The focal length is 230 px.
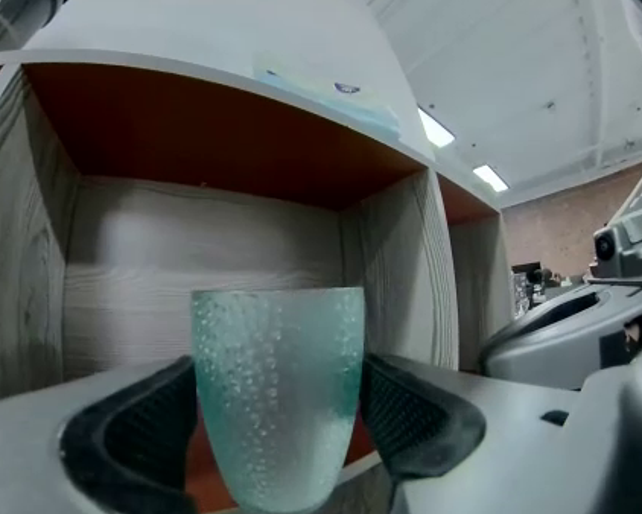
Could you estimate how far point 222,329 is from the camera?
0.062m

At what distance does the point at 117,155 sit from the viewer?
0.412ft

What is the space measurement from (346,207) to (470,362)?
14.09 inches

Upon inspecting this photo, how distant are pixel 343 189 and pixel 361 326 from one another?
183 mm

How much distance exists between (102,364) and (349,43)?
28.59 inches

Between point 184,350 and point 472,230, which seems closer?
point 184,350

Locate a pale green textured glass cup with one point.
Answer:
[277, 391]

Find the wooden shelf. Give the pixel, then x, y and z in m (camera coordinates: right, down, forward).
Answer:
(207,155), at (-0.085, -0.078, 0.152)

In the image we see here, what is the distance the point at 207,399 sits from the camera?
63 millimetres

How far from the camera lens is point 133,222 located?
160mm

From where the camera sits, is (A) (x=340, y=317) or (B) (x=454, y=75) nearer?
(A) (x=340, y=317)

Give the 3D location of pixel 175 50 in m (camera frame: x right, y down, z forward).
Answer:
(-0.173, -0.265, 0.191)

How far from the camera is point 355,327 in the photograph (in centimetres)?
7.8

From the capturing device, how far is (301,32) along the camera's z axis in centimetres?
33.9

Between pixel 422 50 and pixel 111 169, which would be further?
pixel 422 50

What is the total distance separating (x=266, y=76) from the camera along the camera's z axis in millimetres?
124

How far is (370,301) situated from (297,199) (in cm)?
14.0

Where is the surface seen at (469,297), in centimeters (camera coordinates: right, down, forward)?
(26.7, 7.3, 39.0)

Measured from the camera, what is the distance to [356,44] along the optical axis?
45.5 cm
